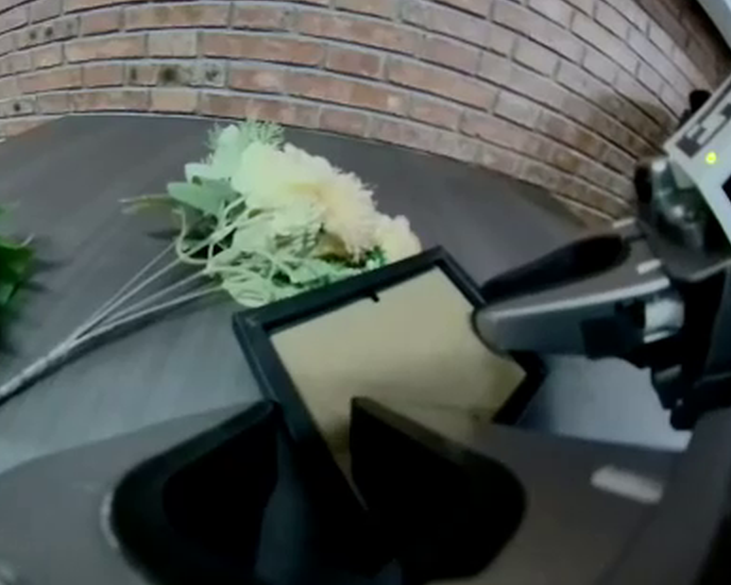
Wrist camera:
From the camera's point of view, is the spot at (427, 46) or the spot at (480, 302) farther away?
A: the spot at (427, 46)
B: the spot at (480, 302)
Answer: A
Tell me how far it is between the spot at (305, 34) and the spot at (84, 85).
A: 111.4 centimetres
B: 242.7 centimetres
C: 51.2 centimetres
D: 23.5 centimetres
Answer: C
What distance is the spot at (305, 34) from the camera at?
A: 20.5 centimetres
B: 10.9 centimetres
C: 38.4 centimetres
Answer: C
